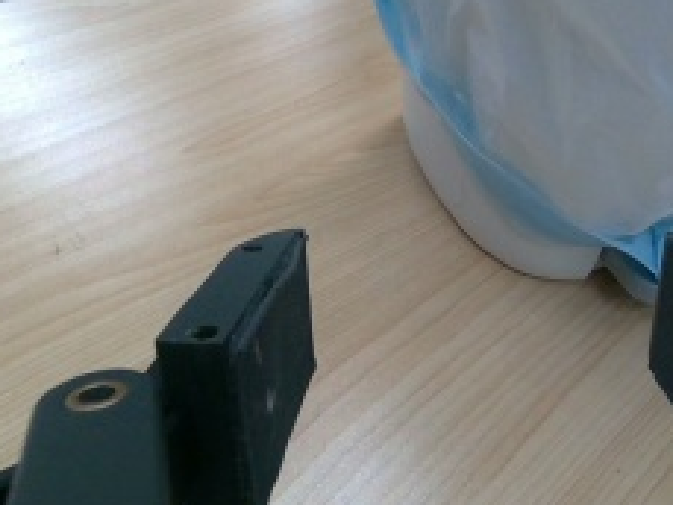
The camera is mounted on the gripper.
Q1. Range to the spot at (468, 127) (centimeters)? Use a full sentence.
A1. The distance between the lens and the spot at (468, 127) is 26.0 cm.

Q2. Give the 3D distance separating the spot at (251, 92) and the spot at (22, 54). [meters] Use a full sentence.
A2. Measured in 3D, the distance from the spot at (251, 92) to the spot at (22, 54) is 0.142 m.

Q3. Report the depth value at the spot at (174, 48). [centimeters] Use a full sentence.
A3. The distance between the lens and the spot at (174, 48) is 43.4 cm.

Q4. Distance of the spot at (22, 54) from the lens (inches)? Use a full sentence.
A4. The spot at (22, 54) sits 16.8 in from the camera.

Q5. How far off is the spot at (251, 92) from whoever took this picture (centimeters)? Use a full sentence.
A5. The spot at (251, 92) lies at roughly 40.0 cm from the camera.

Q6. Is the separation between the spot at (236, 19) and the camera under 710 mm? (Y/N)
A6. Y

